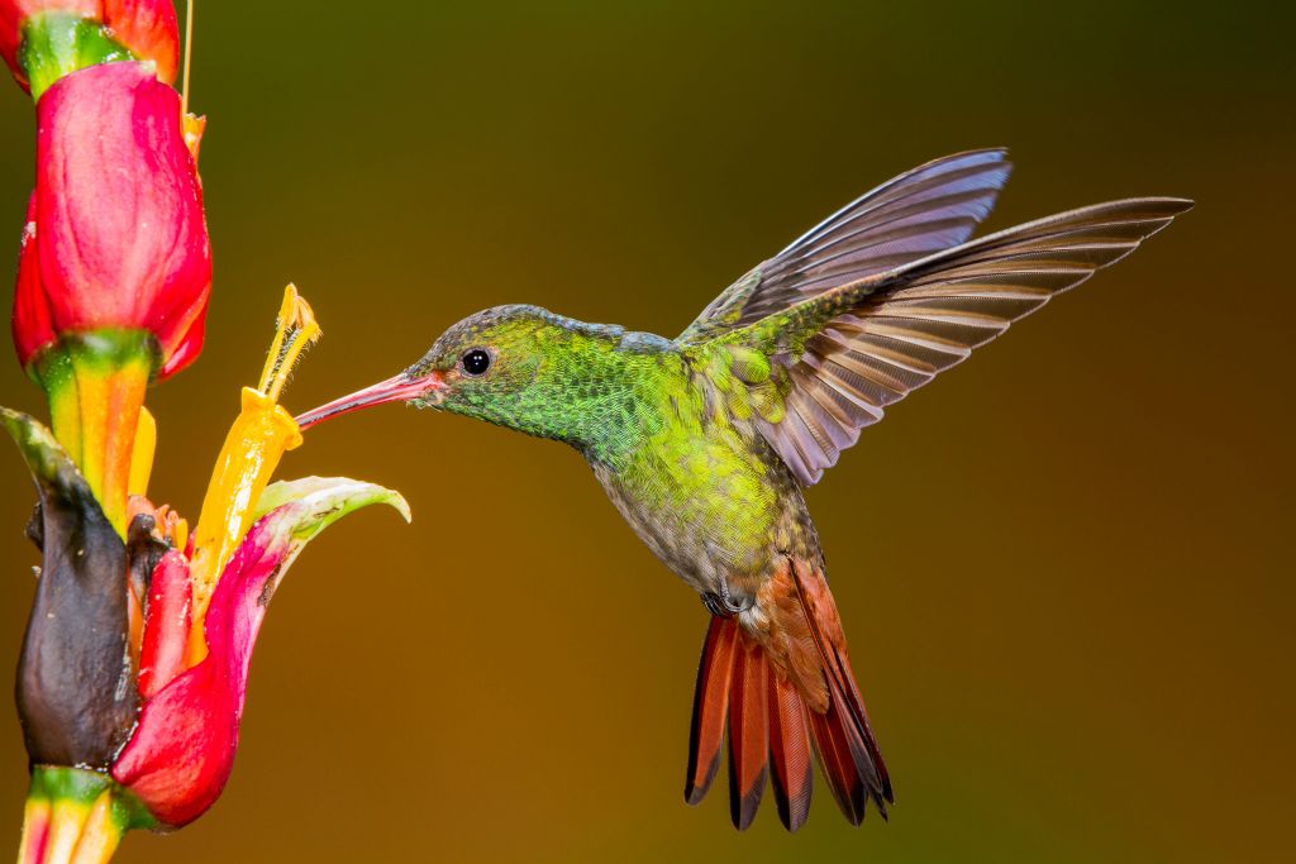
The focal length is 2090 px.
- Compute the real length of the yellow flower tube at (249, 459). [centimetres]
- 3.6 cm.
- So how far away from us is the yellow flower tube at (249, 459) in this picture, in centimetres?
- It's roughly 19.9 cm from the lens.
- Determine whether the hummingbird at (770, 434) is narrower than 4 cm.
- no
